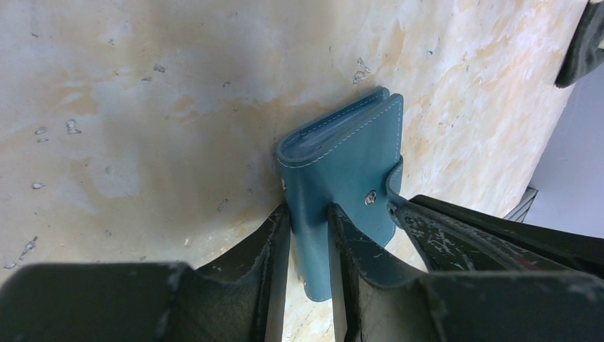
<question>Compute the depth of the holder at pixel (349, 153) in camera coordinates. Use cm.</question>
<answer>approximately 13.9 centimetres</answer>
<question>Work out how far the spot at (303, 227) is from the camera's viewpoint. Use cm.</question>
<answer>approximately 14.2 centimetres</answer>
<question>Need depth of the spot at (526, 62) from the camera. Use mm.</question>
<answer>approximately 277 millimetres</answer>
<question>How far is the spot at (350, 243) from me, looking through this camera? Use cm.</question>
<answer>approximately 9.6 centimetres</answer>
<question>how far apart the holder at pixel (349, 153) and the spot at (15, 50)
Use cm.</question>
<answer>approximately 11.2 centimetres</answer>
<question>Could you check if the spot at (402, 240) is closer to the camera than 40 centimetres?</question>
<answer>yep</answer>
